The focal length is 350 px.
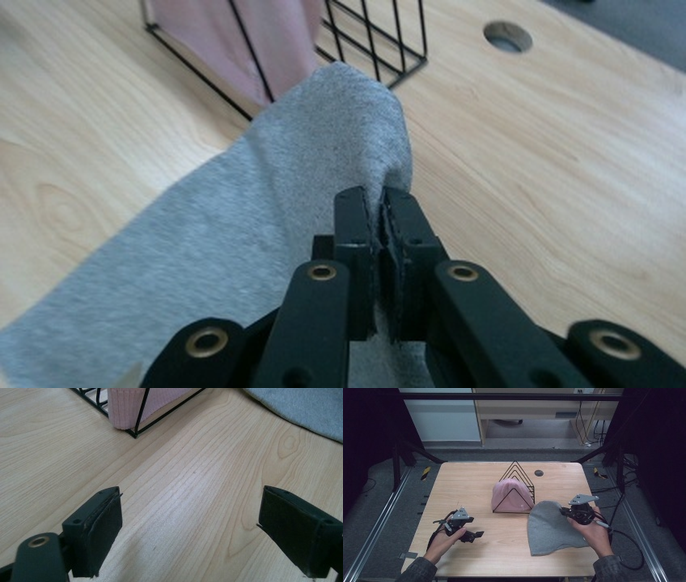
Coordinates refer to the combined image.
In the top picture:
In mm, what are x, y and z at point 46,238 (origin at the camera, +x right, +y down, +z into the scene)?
(-176, 27, 207)

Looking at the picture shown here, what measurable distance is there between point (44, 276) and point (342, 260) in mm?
207

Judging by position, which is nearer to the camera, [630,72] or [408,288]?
[408,288]

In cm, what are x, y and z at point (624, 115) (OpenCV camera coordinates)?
(24.5, -6.8, 30.4)

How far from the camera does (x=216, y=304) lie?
0.195 meters

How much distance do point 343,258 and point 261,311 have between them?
134 mm

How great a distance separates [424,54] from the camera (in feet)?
1.035

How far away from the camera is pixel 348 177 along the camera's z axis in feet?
0.444

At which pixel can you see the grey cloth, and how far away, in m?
(267, 210), 0.218 m

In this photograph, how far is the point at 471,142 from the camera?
0.895 feet

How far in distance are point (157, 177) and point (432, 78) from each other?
232 mm

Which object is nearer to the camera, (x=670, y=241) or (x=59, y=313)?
(x=59, y=313)

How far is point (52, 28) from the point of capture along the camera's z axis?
29.6 cm

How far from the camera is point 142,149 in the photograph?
24.4 cm

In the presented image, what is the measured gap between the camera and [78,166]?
9.16 inches

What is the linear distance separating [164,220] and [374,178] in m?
0.155

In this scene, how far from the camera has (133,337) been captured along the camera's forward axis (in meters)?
0.184
